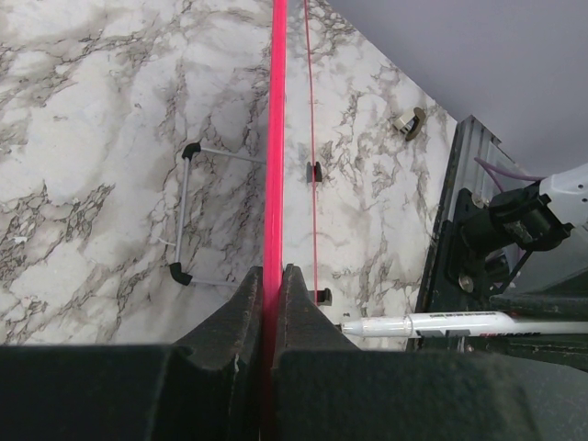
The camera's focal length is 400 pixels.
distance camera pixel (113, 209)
0.371 m
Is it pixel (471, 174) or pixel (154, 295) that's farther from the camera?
pixel (471, 174)
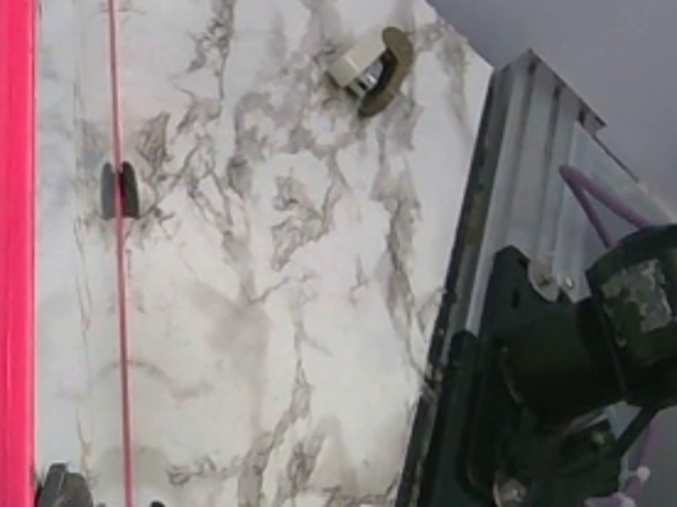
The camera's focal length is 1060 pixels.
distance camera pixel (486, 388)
0.644 m
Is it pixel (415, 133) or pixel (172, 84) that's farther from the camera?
pixel (415, 133)
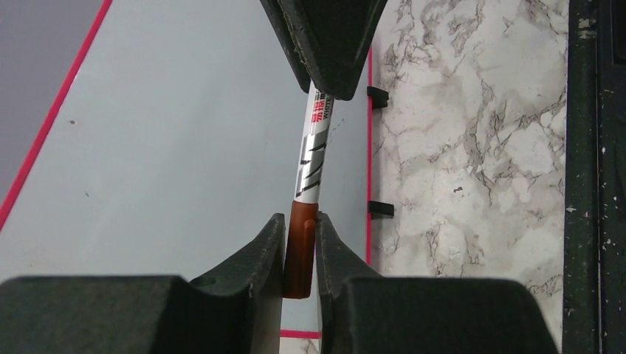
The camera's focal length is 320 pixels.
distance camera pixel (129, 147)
0.258 m
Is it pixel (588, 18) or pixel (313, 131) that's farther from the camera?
pixel (588, 18)
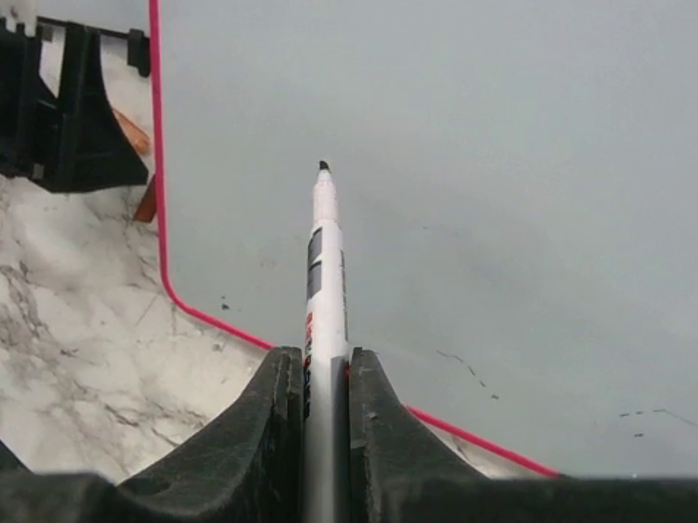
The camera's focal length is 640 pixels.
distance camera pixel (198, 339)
0.458 m
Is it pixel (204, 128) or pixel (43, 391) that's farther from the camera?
pixel (43, 391)
